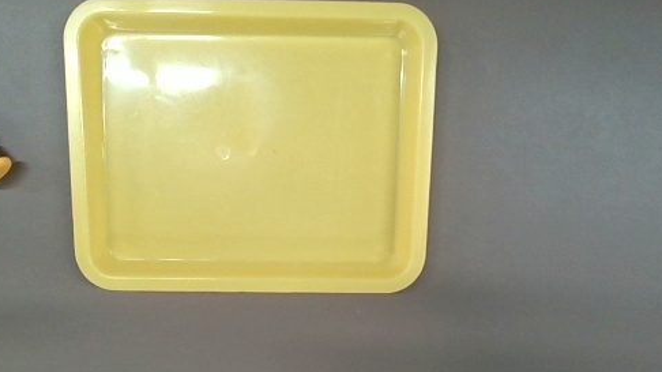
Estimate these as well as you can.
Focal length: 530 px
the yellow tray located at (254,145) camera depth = 0.511 m
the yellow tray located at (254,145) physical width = 0.336 m
